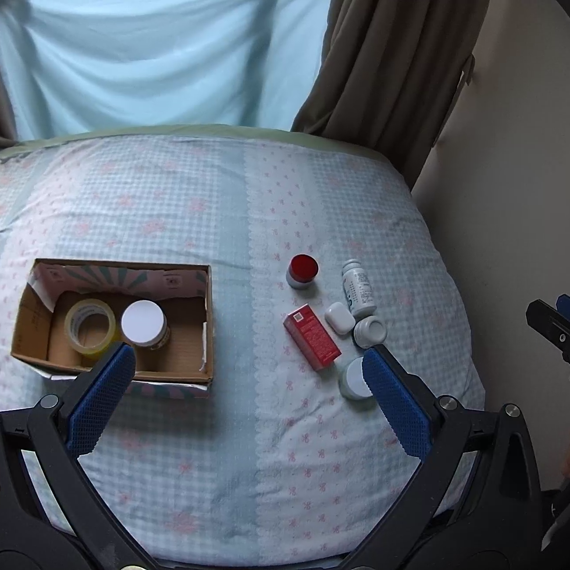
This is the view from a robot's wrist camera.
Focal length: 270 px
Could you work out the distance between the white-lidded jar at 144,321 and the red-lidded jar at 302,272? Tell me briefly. Looks like 11.0 in.
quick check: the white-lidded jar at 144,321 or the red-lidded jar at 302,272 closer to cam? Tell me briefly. The white-lidded jar, I think.
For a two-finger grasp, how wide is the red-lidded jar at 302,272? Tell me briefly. Just about 2.0 in.
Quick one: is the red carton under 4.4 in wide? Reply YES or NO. YES.
